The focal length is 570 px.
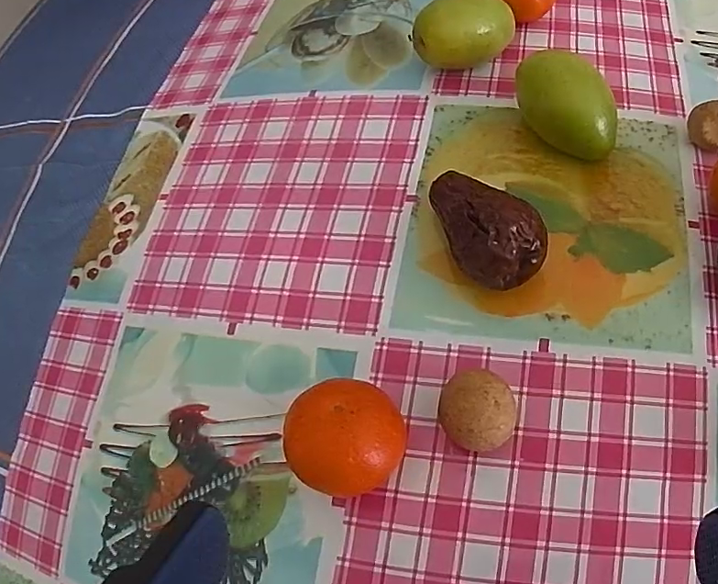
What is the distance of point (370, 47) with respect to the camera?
0.935 feet

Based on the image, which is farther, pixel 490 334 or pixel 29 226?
pixel 29 226

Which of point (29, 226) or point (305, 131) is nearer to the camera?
point (305, 131)

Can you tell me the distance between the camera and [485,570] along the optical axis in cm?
15.9

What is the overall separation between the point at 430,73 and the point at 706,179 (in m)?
0.141

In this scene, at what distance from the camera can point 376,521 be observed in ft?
0.579

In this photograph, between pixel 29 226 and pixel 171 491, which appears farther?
pixel 29 226

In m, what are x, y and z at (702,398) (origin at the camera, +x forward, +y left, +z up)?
(0.165, -0.118, -0.036)

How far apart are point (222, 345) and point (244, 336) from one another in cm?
1.0

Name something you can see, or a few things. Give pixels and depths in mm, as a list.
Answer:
- tablecloth [415,297]: 210 mm

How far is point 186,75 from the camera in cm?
31.5

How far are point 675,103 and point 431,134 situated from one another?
11.8cm

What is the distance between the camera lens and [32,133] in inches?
13.50

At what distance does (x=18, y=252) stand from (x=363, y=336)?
0.732 feet

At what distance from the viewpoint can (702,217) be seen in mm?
196

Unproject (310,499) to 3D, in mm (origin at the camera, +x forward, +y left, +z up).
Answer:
(186, 18, -71)

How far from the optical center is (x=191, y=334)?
229 mm

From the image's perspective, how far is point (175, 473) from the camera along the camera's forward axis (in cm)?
20.2
